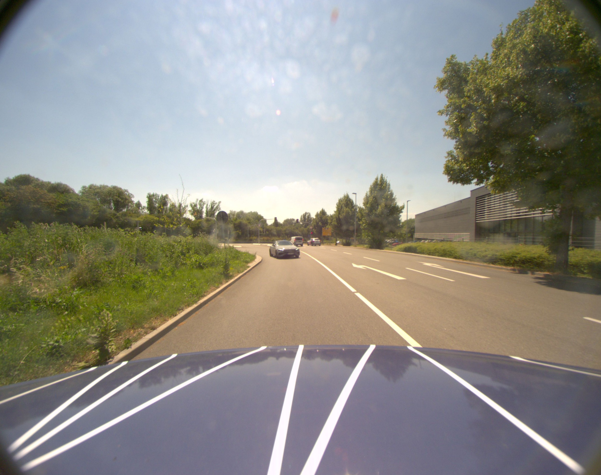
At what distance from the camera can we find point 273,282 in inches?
322

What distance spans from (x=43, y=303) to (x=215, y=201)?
75687mm

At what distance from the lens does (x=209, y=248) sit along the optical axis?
13.4 metres

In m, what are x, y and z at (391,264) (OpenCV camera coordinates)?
(5.12, 1.40, 11.98)

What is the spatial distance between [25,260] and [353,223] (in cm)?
3636

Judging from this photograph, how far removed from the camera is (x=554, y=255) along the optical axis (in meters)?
7.62

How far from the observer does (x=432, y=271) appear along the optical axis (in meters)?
9.54

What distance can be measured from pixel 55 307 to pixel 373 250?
22.9m

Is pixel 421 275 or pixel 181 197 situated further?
pixel 181 197

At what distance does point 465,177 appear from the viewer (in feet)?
35.3

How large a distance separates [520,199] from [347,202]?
30920 millimetres

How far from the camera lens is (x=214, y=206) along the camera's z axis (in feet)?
244

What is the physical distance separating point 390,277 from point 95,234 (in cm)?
1174

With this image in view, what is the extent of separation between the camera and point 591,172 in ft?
22.8

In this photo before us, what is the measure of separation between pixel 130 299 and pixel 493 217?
157ft

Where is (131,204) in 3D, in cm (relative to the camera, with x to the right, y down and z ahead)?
(-4815, -998, 5983)

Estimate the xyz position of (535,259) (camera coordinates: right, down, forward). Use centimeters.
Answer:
(1269, 108, 1144)

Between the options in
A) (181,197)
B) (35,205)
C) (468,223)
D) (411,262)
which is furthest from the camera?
(468,223)

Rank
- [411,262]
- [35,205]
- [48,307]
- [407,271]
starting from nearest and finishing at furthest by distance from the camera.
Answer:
[48,307]
[407,271]
[411,262]
[35,205]

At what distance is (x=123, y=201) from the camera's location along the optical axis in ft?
182

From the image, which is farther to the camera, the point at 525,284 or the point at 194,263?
the point at 194,263

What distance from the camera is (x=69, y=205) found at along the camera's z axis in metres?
43.3

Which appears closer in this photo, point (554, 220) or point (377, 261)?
point (554, 220)
